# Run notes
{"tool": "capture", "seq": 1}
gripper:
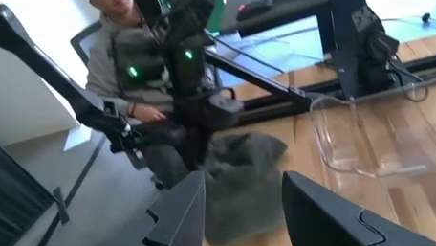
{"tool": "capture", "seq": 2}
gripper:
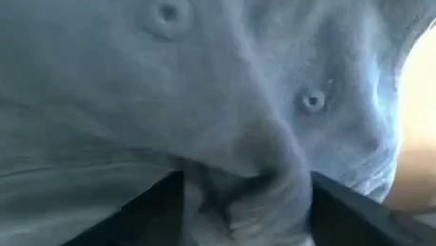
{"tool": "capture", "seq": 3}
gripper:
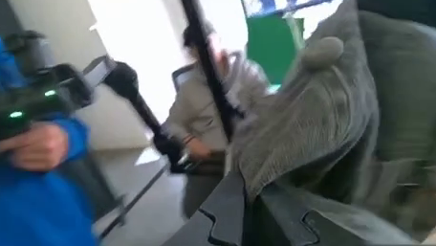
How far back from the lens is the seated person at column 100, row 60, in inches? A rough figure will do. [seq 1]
Approx. 57 in
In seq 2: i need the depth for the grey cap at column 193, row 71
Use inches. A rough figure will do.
Approx. 4 in
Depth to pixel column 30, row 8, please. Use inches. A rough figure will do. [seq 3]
Approx. 119 in
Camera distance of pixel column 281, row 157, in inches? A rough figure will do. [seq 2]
Approx. 4 in
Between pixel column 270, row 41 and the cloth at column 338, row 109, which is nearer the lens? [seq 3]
The cloth at column 338, row 109
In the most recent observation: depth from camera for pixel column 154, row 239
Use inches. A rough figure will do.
Approx. 86 in
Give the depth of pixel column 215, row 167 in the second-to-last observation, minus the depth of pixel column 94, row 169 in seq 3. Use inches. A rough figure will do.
-94 in
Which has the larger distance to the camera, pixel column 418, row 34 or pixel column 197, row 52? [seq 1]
Pixel column 418, row 34
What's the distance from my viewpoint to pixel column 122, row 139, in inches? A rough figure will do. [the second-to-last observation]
Approx. 4 in
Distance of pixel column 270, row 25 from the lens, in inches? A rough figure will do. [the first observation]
Approx. 41 in
